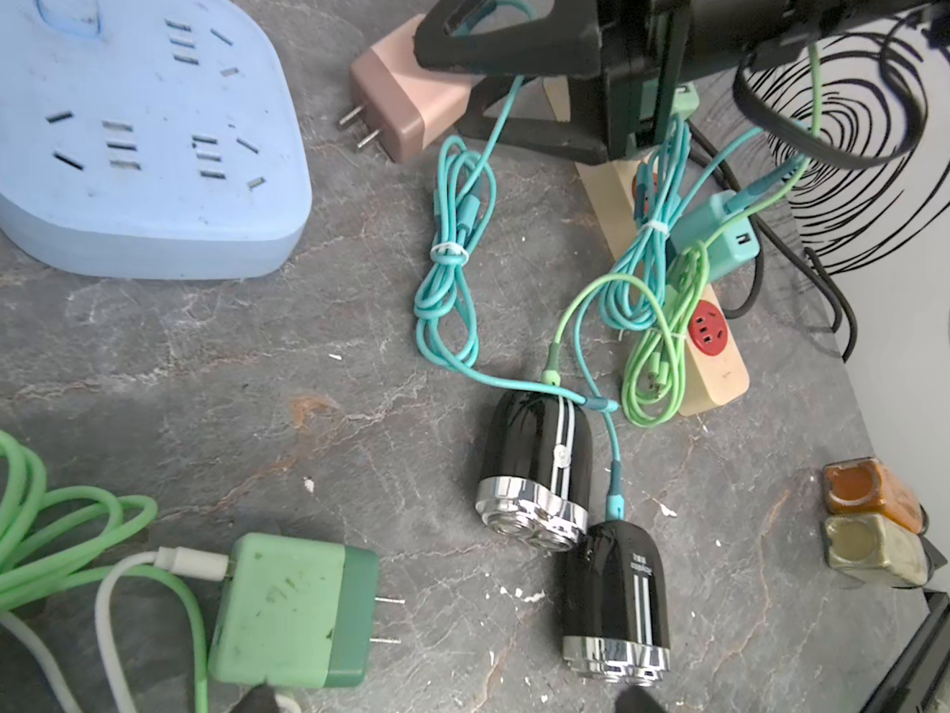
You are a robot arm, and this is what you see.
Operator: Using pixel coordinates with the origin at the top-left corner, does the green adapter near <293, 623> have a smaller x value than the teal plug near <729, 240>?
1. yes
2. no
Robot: 1.
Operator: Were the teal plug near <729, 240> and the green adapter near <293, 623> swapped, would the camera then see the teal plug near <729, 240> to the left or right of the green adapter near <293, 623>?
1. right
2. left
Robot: 2.
